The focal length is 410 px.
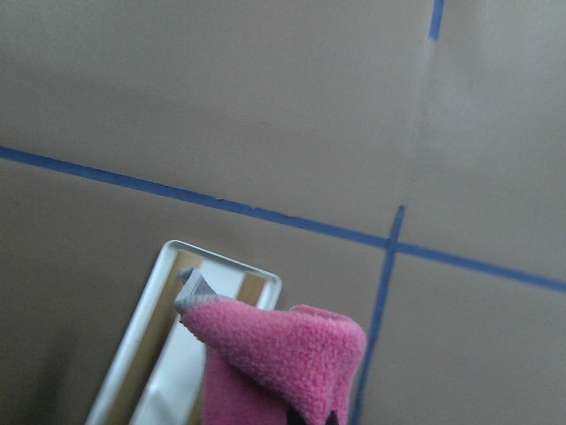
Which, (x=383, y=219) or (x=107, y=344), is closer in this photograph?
(x=107, y=344)

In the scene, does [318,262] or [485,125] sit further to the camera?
[485,125]

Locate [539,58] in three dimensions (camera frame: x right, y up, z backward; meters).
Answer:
(0.262, 0.160, -0.420)

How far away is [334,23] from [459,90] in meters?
0.139

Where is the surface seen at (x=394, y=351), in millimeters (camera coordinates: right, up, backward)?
(101, -124, -373)

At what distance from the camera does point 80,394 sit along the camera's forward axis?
0.338 meters

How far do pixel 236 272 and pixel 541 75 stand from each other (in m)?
0.365

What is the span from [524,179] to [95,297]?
16.32 inches

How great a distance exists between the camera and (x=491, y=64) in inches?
16.24

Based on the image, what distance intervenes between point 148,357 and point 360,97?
0.989 feet

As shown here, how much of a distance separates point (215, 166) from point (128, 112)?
3.57 inches

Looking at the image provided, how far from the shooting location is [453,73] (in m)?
0.407

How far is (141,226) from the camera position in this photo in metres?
0.358

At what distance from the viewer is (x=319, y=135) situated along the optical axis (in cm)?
38.5

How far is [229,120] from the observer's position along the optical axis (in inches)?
14.84

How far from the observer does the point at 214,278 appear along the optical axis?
14.16 inches

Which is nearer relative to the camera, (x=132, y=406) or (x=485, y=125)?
(x=132, y=406)

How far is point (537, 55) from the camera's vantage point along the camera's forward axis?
420 mm

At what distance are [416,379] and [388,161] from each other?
0.201 metres

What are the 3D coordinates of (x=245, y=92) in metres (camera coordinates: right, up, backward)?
(-0.035, 0.113, -0.381)

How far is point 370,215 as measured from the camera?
1.257 feet
